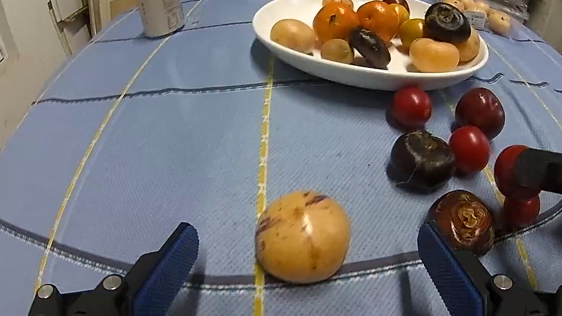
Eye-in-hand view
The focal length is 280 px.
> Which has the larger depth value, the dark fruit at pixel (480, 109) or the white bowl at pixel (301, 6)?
The white bowl
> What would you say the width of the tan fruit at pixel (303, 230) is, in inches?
Approximately 1.6 in
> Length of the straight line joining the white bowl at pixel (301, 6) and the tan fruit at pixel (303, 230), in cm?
Approximately 31.2 cm
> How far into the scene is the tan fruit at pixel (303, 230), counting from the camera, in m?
Approximately 0.108 m
